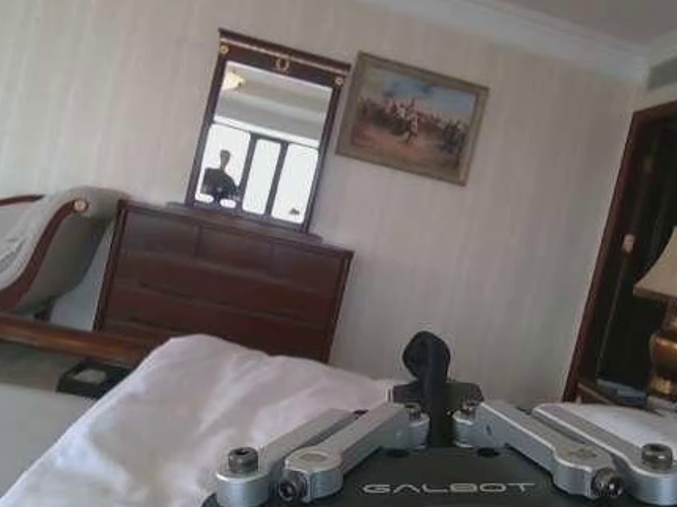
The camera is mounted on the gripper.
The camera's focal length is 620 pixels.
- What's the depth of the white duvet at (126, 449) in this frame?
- 2.9 feet
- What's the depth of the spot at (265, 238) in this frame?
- 10.3 feet
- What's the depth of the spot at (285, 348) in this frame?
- 10.4 feet
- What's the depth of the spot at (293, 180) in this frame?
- 11.8 feet
